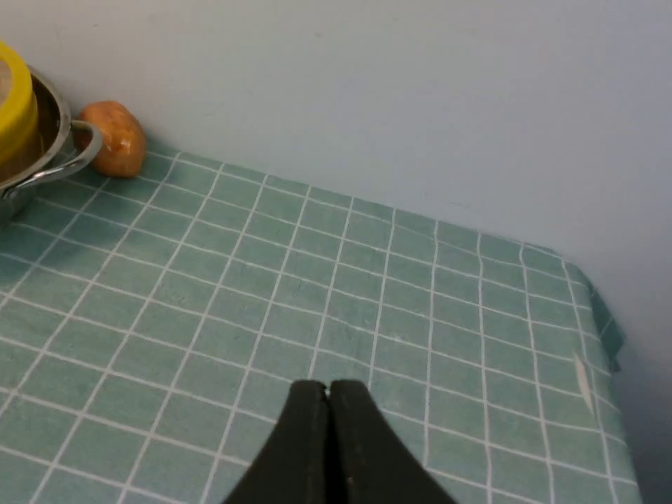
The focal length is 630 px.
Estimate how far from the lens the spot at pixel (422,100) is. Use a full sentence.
The picture puts the spot at pixel (422,100) at a depth of 24 inches.
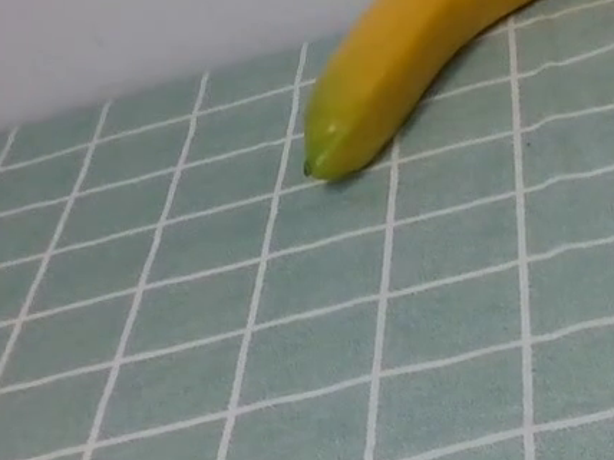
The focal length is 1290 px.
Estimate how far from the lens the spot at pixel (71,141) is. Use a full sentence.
The picture puts the spot at pixel (71,141) at a depth of 23 inches.
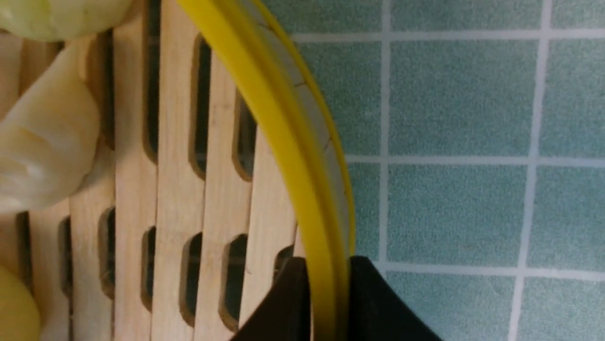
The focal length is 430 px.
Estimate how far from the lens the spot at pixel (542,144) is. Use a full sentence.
The picture puts the spot at pixel (542,144) at a depth of 5 inches.
